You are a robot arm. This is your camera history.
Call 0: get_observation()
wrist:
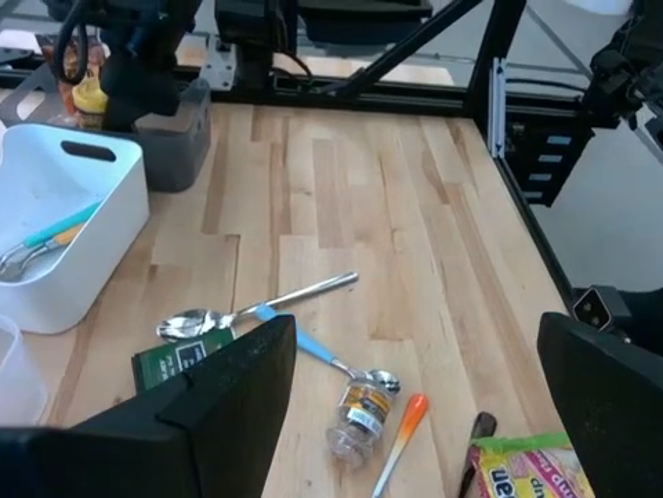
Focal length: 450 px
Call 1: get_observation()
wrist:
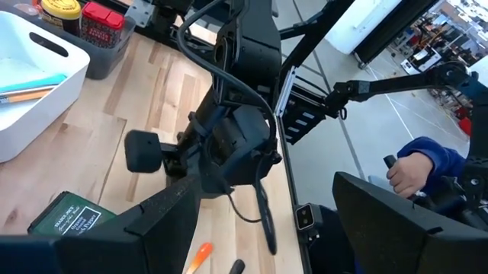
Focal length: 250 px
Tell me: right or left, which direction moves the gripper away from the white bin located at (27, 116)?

Right

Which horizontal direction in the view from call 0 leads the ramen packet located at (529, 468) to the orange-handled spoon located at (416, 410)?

Left

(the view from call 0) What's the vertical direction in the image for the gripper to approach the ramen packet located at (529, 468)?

Down

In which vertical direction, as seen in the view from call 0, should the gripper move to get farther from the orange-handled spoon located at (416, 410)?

Up

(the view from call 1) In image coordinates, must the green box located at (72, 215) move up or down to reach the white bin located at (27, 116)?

Up

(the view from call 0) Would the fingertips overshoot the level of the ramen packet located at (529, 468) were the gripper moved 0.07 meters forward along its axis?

No

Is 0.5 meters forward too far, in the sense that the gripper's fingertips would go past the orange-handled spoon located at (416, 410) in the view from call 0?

Yes

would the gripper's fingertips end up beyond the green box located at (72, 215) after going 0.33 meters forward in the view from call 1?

Yes

